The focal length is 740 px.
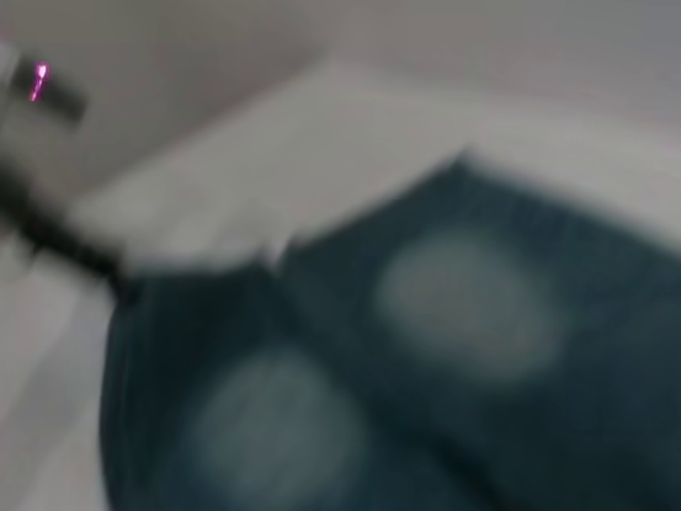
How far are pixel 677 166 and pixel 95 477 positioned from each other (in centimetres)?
42.9

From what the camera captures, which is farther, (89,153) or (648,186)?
(89,153)

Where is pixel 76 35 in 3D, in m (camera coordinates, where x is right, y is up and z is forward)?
(-0.435, 0.364, 1.242)

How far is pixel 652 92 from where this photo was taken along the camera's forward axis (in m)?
0.54

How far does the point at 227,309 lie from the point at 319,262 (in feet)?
0.26

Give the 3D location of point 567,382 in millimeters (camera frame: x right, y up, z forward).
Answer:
(117, -65, 387)

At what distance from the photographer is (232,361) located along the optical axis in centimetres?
51.2

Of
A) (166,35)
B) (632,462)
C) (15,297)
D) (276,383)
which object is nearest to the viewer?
(632,462)

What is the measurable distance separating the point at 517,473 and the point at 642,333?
0.10m

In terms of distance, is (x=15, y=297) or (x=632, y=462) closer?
(x=632, y=462)

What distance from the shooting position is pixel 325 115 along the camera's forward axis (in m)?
0.79

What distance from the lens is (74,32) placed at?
123.8 cm

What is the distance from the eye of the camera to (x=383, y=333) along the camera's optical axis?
0.47 meters

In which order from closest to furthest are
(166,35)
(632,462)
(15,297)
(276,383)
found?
1. (632,462)
2. (276,383)
3. (15,297)
4. (166,35)

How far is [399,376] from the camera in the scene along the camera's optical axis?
438 mm

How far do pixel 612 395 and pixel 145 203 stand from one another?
55.2 cm

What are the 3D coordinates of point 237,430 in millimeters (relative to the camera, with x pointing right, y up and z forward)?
(-63, -107, 457)

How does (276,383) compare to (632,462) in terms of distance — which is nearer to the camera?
(632,462)

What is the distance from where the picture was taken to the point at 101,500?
0.46 metres

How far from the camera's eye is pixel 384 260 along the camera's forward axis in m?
0.53

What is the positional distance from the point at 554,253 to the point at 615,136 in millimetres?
141

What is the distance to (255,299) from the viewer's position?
1.838 ft

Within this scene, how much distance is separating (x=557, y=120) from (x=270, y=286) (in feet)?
0.87
